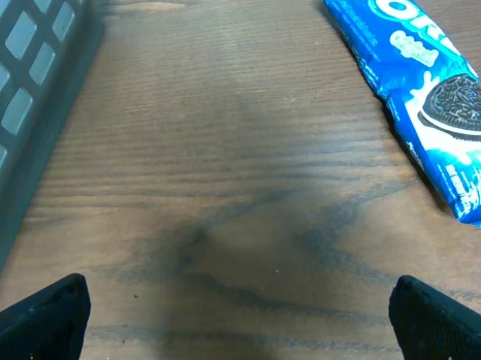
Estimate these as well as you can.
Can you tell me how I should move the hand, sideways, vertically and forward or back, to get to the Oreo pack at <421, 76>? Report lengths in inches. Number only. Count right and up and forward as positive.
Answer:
(+4.3, +1.5, +5.1)
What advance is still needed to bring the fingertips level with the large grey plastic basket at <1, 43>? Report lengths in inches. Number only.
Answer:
4.3
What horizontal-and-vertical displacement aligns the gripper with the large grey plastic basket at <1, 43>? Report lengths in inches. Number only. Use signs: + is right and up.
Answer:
(-4.7, +2.3)
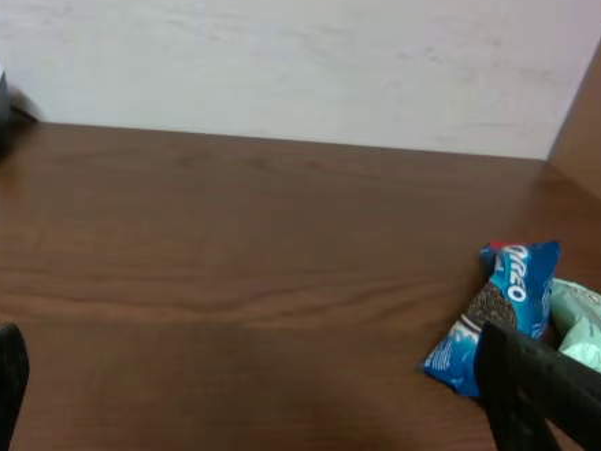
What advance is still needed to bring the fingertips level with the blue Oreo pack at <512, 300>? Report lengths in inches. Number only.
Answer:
7.4
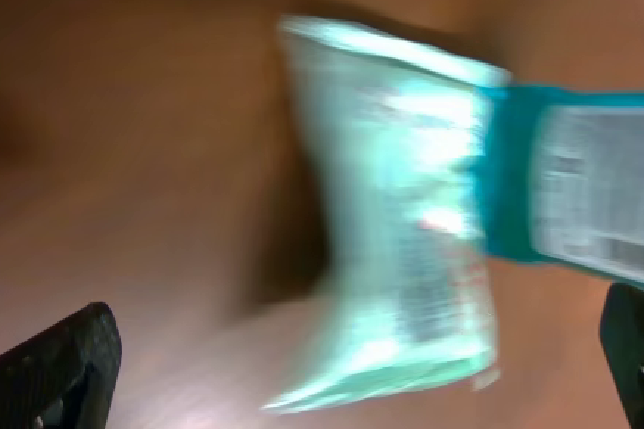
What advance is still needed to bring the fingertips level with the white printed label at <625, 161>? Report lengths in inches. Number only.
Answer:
2.9
